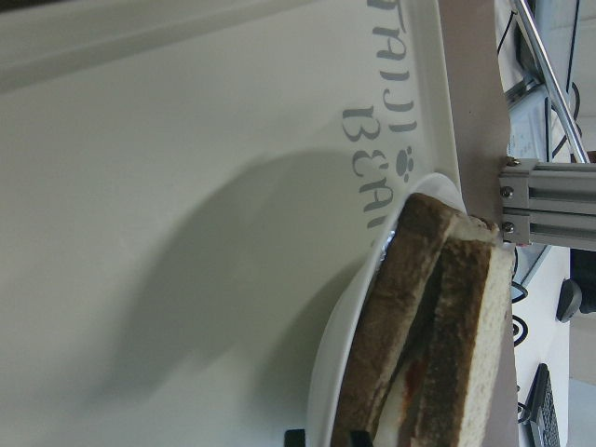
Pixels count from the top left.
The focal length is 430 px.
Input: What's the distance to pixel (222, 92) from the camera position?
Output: 15.1 cm
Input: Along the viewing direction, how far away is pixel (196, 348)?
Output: 15.6 cm
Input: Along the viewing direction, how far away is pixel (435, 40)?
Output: 23.9 cm
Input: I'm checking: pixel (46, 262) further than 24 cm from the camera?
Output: no
